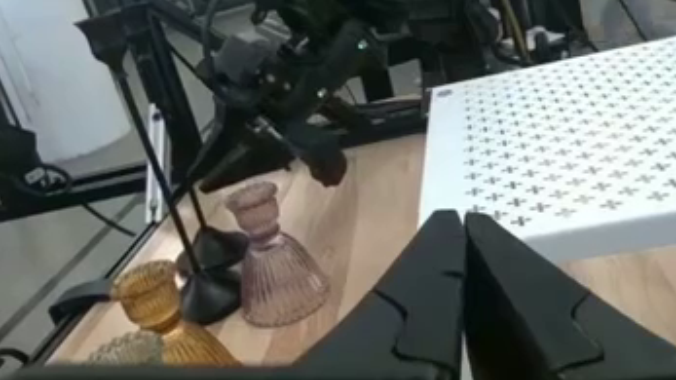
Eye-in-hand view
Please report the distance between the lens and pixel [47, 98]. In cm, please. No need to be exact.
408 cm from the camera.
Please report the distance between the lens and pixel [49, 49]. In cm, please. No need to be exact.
398 cm from the camera.
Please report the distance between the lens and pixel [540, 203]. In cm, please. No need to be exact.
23 cm from the camera.
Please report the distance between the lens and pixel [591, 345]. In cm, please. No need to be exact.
6 cm from the camera.
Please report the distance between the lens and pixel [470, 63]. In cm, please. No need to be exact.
73 cm from the camera.
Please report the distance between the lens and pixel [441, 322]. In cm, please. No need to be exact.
7 cm from the camera.
